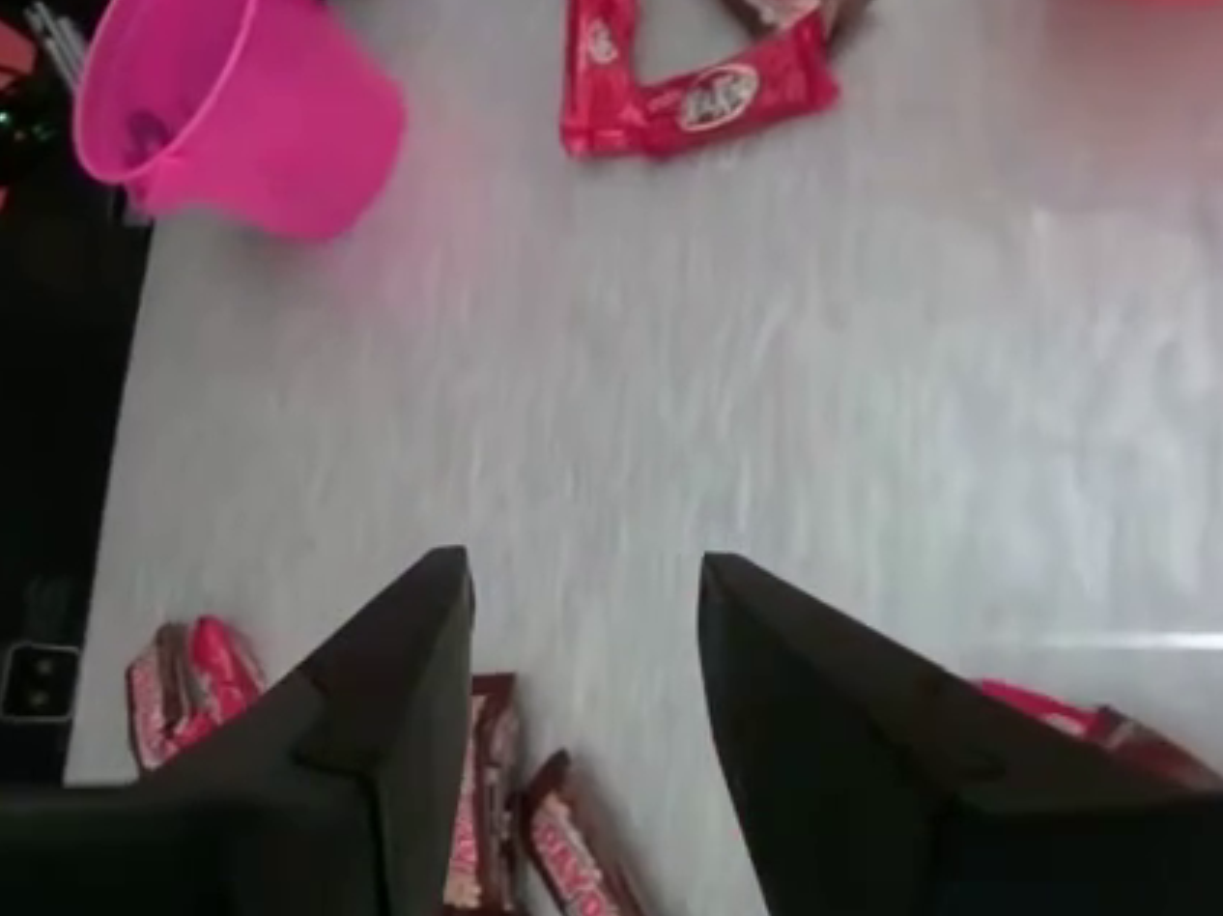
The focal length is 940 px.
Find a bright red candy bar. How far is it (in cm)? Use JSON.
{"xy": [769, 85], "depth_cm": 36.2}
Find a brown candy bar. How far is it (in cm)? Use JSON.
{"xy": [563, 830], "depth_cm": 33.5}
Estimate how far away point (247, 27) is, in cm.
41.6
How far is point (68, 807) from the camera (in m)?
0.04
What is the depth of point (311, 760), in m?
0.06
